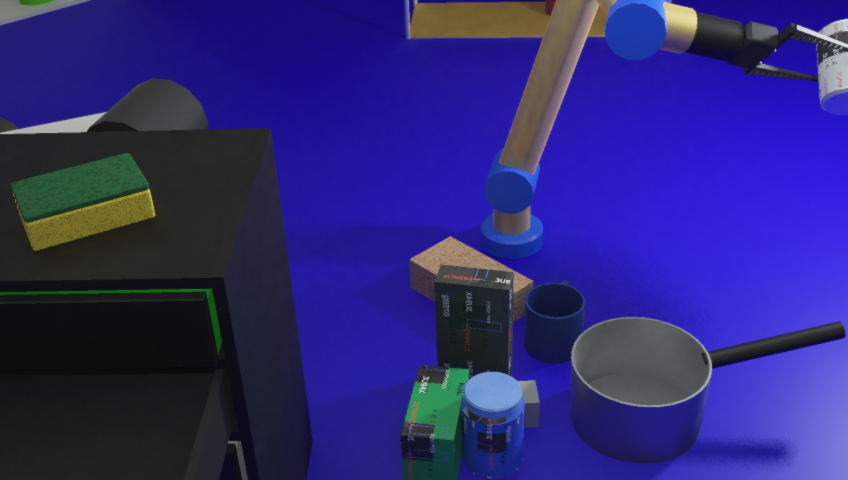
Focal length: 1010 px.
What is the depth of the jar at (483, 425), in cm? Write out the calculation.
Physical size ≈ 7.2 cm
Edge pixels: (461, 425), (523, 425)
Size in pixels = 523 − 461 = 62 px
Depth = focal length × physical size ÷ size in pixels = 1010 × 7.2 ÷ 62 = 117.3 cm
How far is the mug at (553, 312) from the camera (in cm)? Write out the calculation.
Physical size ≈ 11.3 cm
Edge pixels: (552, 363), (555, 283)
Size in pixels = √((555 − 552)² + (363 − 283)²) = 80 px
Depth = focal length × physical size ÷ size in pixels = 1010 × 11.3 ÷ 80 = 142.7 cm
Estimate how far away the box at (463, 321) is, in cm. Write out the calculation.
Physical size ≈ 9.7 cm
Edge pixels: (436, 321), (512, 322)
Size in pixels = √((512 − 436)² + (322 − 321)²) = 76 px
Depth = focal length × physical size ÷ size in pixels = 1010 × 9.7 ÷ 76 = 128.9 cm
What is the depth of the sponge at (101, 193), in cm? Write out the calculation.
Physical size ≈ 10.7 cm
Edge pixels: (20, 217), (146, 181)
Size in pixels = √((146 − 20)² + (217 − 181)²) = 131 px
Depth = focal length × physical size ÷ size in pixels = 1010 × 10.7 ÷ 131 = 82.5 cm
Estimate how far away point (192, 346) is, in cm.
84.8
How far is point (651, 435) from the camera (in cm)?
120.2
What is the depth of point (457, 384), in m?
1.243
